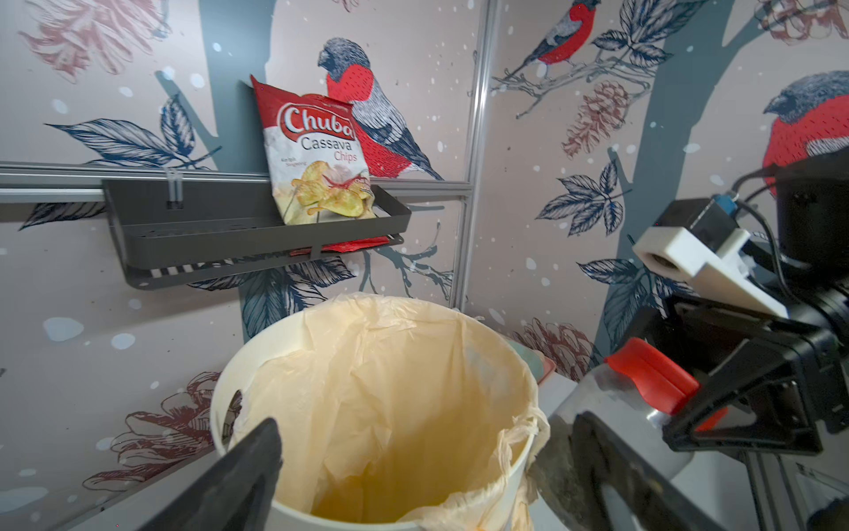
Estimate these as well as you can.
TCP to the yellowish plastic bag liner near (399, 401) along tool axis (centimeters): 21.4
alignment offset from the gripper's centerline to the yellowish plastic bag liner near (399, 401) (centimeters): left by 3.1, then down by 24.9
